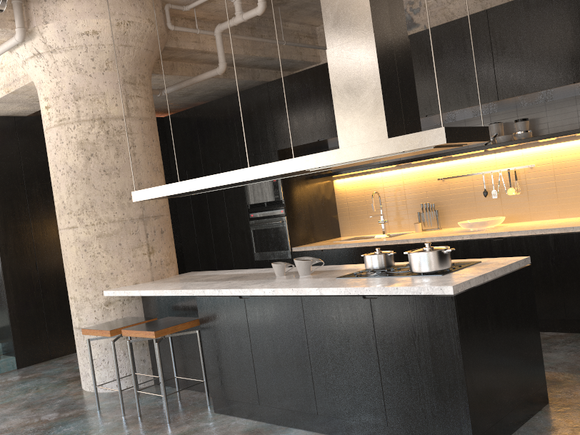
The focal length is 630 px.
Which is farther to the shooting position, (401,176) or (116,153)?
(401,176)

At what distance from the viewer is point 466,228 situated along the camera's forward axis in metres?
6.98

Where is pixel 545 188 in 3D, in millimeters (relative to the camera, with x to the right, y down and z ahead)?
(2691, -308, 6649)

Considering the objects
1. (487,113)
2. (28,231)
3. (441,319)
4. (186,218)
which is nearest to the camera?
(441,319)

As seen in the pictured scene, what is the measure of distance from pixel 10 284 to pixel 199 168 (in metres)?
2.88

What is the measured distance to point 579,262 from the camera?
18.1 feet

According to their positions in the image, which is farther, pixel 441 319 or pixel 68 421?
pixel 68 421

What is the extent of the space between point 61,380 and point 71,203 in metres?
2.01

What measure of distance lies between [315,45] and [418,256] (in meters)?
4.70

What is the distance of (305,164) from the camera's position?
164 inches

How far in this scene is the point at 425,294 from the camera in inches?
134

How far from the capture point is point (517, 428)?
12.1 feet

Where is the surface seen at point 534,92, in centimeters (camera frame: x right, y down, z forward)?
(217, -111, 561)

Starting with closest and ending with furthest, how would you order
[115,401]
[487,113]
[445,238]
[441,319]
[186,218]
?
1. [441,319]
2. [115,401]
3. [445,238]
4. [487,113]
5. [186,218]

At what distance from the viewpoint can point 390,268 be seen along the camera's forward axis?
431cm

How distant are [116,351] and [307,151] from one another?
368 centimetres

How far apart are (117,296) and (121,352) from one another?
516mm

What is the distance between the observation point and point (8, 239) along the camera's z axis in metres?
7.58

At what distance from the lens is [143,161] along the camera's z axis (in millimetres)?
6023

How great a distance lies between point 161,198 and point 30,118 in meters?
3.11

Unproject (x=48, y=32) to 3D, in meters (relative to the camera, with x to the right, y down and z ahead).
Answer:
(-2.12, -1.63, 5.60)

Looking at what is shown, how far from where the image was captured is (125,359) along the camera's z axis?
19.2 feet
